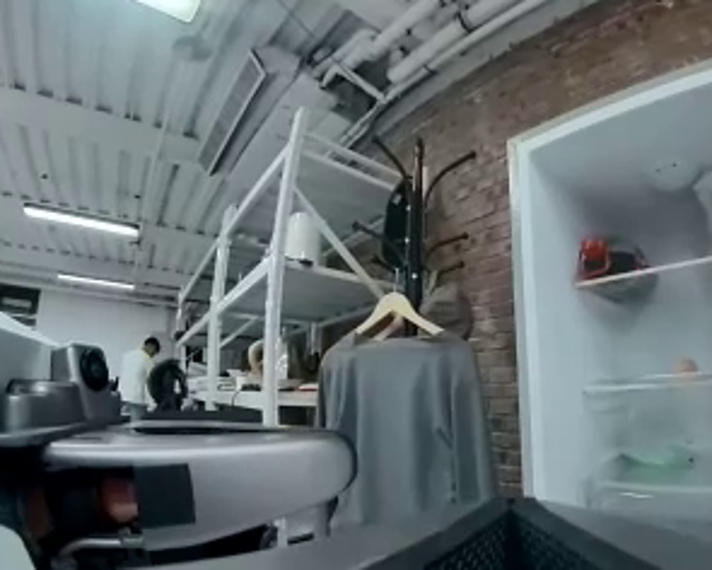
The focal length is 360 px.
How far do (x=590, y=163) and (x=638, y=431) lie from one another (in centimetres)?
62.7

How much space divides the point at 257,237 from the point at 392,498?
5.898 ft

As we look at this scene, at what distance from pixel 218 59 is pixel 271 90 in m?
0.511

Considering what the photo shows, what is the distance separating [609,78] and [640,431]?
46.96 inches

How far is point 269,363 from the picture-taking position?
112.7 cm

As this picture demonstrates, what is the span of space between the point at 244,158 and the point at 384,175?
1.548m

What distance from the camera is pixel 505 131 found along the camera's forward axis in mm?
1381

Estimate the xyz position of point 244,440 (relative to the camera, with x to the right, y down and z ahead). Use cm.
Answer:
(-3.8, 4.9, 12.0)

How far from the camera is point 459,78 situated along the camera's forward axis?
1.739m

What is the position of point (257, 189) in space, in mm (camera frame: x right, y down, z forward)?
(-424, -395, 1633)

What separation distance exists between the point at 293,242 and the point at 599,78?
1261 mm

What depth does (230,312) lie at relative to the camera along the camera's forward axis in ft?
6.318

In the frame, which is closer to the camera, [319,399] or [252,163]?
[319,399]

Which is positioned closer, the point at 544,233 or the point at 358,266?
the point at 544,233

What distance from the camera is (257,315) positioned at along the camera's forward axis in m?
1.986

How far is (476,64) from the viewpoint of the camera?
164.5 cm

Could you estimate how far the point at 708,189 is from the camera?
0.452 metres

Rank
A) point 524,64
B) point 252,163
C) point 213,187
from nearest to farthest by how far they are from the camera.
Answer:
point 524,64, point 252,163, point 213,187

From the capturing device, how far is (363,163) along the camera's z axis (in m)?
1.601

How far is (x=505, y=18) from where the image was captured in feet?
4.216

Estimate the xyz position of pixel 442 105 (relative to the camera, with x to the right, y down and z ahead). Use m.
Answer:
(0.388, -0.937, 1.801)

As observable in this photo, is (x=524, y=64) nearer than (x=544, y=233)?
No

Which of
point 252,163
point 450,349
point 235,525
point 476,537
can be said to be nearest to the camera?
point 476,537
